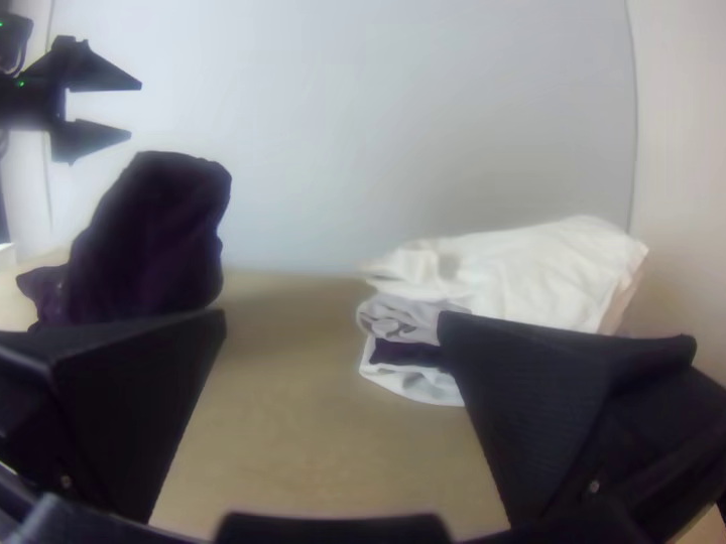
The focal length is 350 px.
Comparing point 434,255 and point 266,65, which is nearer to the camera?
point 434,255

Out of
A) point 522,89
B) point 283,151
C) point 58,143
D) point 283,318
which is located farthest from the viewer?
point 283,151

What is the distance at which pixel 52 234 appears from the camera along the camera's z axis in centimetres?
95.2

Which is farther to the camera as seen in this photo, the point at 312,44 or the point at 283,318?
the point at 312,44

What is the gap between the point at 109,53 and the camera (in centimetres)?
66.5

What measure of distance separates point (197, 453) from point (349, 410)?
14.3cm

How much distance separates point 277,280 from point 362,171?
291 mm

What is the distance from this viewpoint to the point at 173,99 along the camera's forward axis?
69.4 cm

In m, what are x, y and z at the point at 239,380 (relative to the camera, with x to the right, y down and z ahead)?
(-0.127, 0.117, 0.337)

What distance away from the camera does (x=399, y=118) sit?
0.648 meters

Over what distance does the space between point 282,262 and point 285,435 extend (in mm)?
571

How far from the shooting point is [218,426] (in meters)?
0.271

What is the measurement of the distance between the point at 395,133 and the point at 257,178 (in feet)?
1.065

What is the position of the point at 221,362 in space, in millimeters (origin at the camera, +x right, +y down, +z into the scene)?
(-158, 106, 363)

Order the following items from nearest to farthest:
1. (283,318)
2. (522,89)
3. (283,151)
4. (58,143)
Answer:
(58,143) → (283,318) → (522,89) → (283,151)

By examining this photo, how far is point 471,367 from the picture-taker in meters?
0.091

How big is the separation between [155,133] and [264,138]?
33.2 cm

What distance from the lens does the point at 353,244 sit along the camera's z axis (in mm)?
762

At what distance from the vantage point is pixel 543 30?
1.723ft

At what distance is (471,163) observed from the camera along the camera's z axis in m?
0.662

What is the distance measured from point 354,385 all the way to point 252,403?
103 millimetres

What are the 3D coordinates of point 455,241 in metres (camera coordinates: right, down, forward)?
(0.111, -0.035, 0.406)

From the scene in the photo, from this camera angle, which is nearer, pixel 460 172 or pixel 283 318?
pixel 283 318
